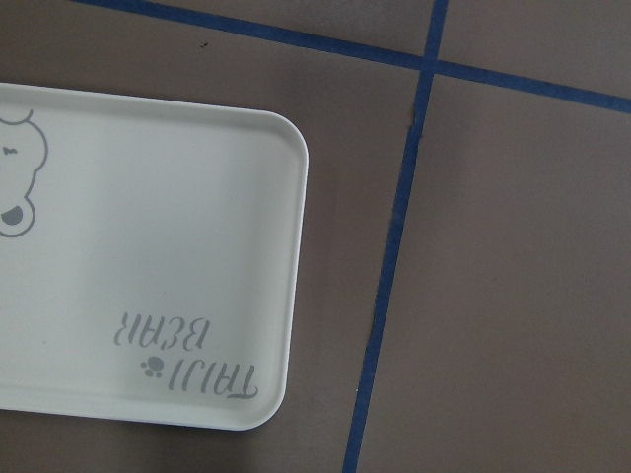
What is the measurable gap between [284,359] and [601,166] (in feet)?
0.890

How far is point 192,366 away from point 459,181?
23.4 cm

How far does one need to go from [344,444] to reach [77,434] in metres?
0.193

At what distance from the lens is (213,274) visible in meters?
0.325

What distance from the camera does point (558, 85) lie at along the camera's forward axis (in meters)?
0.330

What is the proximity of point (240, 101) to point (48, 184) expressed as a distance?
14.6cm

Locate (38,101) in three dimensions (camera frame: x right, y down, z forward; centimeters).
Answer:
(-19.3, -9.3, 31.6)

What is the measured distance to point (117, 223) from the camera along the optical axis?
32.2 centimetres

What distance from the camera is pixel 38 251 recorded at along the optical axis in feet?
1.052

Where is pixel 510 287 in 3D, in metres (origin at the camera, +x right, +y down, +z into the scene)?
(0.142, 0.038, 0.335)

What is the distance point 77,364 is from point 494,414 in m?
0.305

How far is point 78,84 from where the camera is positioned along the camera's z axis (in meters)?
0.319

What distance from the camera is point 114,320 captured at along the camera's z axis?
0.324 meters

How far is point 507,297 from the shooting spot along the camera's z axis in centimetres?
33.5

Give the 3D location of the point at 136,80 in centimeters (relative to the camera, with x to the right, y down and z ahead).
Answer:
(-12.7, -10.9, 32.0)

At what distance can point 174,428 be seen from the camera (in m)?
0.329

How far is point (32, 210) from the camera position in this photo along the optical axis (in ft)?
1.048

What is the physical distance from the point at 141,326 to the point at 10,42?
219mm
